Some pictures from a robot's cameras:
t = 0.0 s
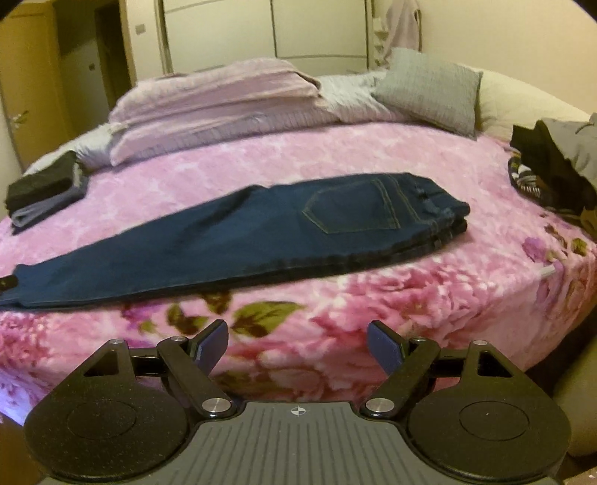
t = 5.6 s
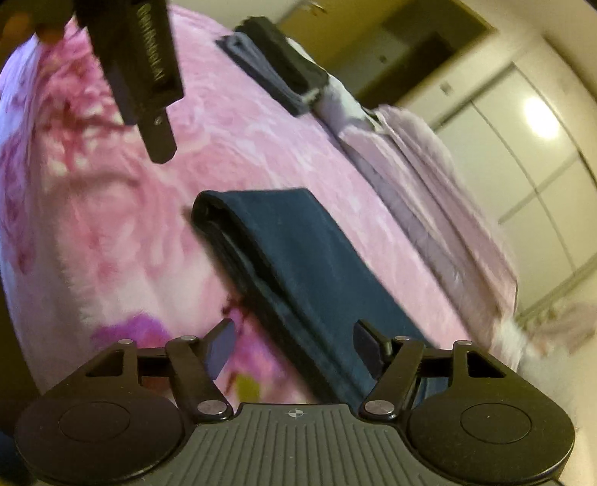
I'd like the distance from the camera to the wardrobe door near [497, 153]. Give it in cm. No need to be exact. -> 172 cm
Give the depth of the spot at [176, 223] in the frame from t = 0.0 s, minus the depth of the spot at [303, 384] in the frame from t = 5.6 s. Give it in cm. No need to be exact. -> 27 cm
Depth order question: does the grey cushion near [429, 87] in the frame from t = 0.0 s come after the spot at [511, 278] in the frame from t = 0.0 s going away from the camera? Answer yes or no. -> yes
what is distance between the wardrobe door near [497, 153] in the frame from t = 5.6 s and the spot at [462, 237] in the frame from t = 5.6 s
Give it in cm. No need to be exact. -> 162 cm
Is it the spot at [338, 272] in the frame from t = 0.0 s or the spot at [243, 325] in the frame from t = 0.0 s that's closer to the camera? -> the spot at [243, 325] in the frame from t = 0.0 s
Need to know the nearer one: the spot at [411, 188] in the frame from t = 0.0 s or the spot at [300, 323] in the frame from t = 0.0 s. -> the spot at [300, 323] in the frame from t = 0.0 s
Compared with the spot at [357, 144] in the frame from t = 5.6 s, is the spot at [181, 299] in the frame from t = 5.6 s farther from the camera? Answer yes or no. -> no
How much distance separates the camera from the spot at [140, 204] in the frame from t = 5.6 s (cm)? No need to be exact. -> 17 cm
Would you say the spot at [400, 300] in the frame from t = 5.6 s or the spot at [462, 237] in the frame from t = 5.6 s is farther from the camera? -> the spot at [462, 237] in the frame from t = 5.6 s
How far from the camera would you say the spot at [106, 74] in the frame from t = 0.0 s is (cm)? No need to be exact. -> 222 cm
